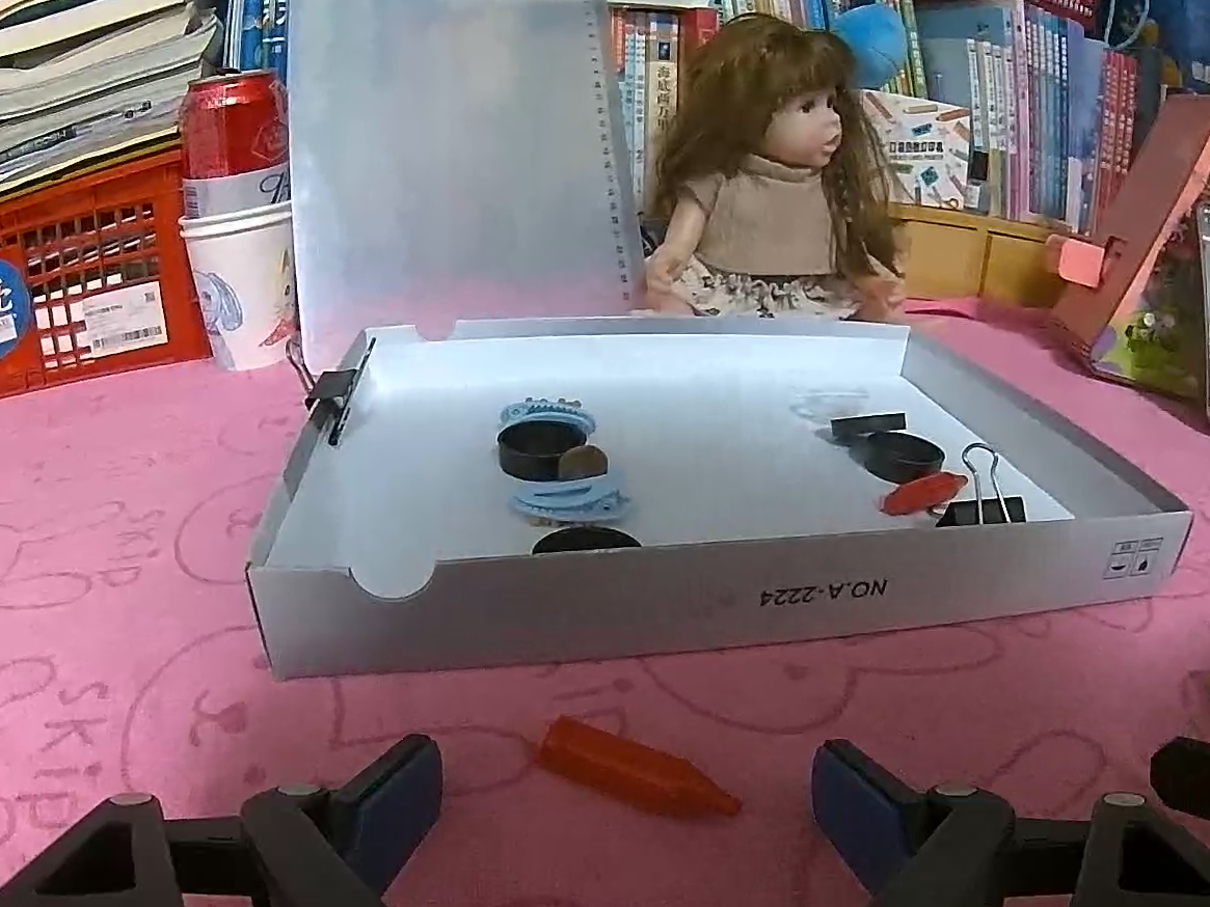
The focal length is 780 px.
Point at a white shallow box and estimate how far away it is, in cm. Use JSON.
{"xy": [765, 572], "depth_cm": 19.7}
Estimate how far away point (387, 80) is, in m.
0.408
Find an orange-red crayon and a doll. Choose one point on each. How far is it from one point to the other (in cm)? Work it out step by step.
Orange-red crayon: at (662, 782), depth ≈ 16.1 cm
Doll: at (771, 179), depth ≈ 46.8 cm
Gap across the image ≈ 31.5 cm
Depth gap = 46.8 - 16.1 = 30.7 cm
Straight-line distance = √(gap across the image² + depth gap²) = √(31.5² + 30.7²) = 44.0 cm
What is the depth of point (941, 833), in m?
0.087
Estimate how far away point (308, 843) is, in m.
0.081
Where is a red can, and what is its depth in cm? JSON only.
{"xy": [234, 117], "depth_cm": 33.5}
